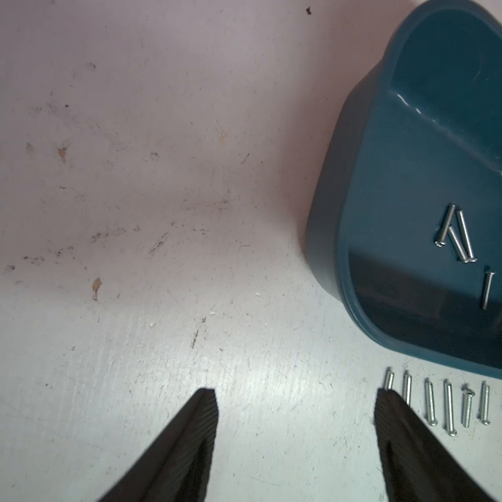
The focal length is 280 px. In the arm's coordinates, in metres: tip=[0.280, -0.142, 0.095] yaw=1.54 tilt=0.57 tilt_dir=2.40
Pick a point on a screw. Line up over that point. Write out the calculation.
Screw: pixel (450, 210)
Spot straight below the gripper: (240, 328)
Offset right in the image ≈ 0.165 m
Offset up in the image ≈ 0.072 m
Image right, in the arm's axes = (cos(yaw), sin(yaw)) = (cos(1.54), sin(1.54)) = (0.031, 1.000)
Image up, in the arm's axes = (-sin(yaw), cos(yaw)) = (-1.000, 0.031)
Move = offset right × image right + offset up × image up = 0.165 × (0.031, 1.000) + 0.072 × (-1.000, 0.031) = (-0.067, 0.167) m
New position = tip + move = (0.280, -0.142) + (-0.067, 0.167) = (0.213, 0.025) m
Distance to move = √((-0.067)² + 0.167²) = 0.180 m
Lined up before the move (within 0.02 m)? 0.180 ≥ 0.02, so no
